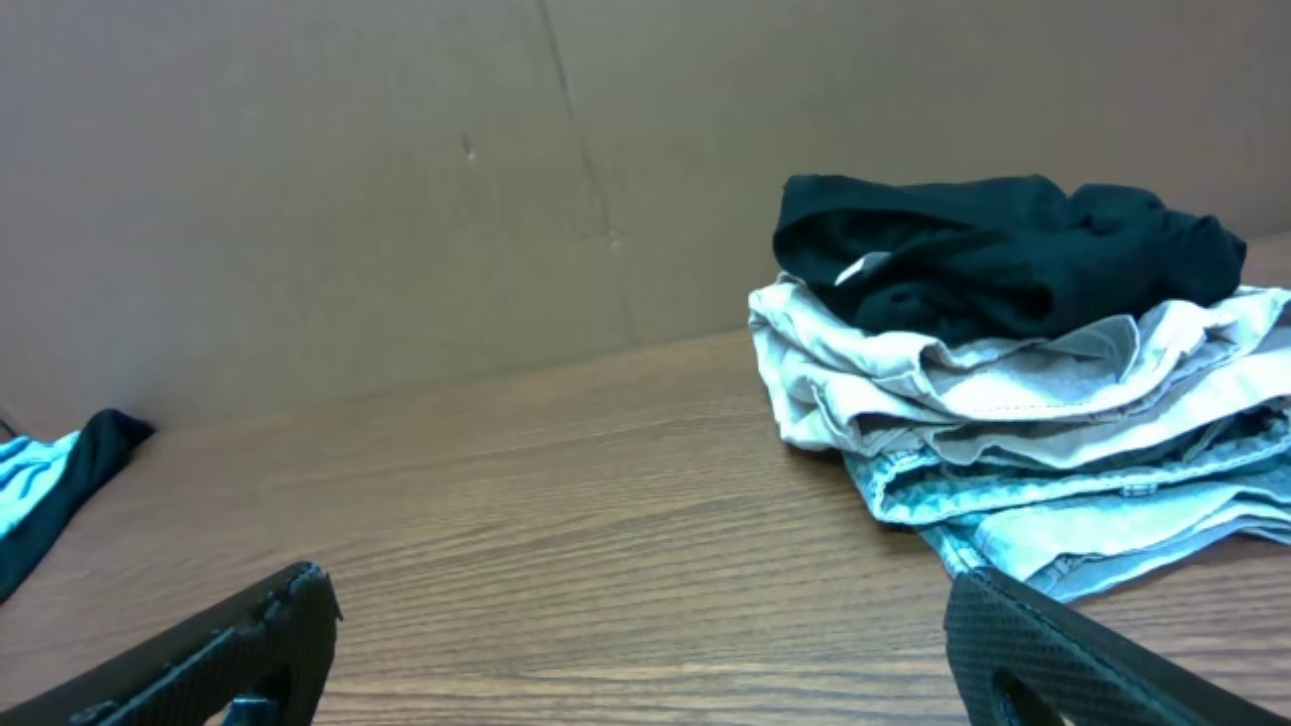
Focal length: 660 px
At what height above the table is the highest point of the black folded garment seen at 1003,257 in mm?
Its top is 147mm up.
